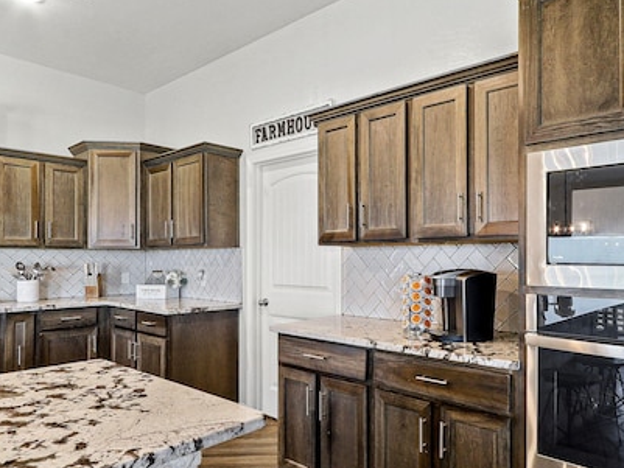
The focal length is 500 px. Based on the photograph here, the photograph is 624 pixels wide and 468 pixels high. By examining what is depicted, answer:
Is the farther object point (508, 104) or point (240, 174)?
point (240, 174)

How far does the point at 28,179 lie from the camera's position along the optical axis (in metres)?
4.51

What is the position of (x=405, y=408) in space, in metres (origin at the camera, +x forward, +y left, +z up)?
(2.15, -0.42, -0.78)

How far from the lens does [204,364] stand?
3999 millimetres

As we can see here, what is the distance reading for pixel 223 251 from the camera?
14.7ft

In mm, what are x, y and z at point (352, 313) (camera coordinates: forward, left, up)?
(3297, -280, -534)

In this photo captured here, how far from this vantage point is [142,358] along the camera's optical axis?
13.3 feet

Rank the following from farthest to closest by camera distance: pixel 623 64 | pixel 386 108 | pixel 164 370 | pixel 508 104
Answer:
pixel 164 370
pixel 386 108
pixel 508 104
pixel 623 64

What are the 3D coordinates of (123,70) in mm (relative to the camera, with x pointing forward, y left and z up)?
(4989, 1752, 1540)

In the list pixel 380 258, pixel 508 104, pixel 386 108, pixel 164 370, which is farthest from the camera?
pixel 164 370

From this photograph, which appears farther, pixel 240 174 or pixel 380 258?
pixel 240 174

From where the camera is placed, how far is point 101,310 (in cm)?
444

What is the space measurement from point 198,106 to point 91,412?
13.6 ft

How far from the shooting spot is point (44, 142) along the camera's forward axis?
4910 mm

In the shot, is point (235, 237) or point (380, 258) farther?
point (235, 237)

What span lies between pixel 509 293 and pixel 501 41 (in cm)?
133

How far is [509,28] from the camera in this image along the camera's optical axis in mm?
2521

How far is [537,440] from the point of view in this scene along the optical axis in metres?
1.71

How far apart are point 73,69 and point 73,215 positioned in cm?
140

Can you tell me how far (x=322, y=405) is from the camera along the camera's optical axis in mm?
2524

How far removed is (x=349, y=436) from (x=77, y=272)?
3.57 metres

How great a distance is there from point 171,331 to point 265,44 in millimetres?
2399

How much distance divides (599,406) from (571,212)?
673 mm
